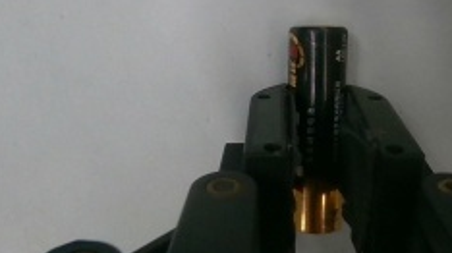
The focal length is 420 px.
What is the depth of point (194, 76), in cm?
11.1
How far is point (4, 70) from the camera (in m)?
0.11
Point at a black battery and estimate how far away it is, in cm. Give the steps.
Pixel: (317, 43)
Edge pixels: (311, 177), (319, 27)
Size in pixels = √((319 - 311)² + (177 - 27)²) = 150 px
True size ≈ 3.2 cm
Depth = focal length × true size / size in pixels = 420 × 3.2 / 150 = 9.0 cm
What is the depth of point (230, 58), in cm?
11.0
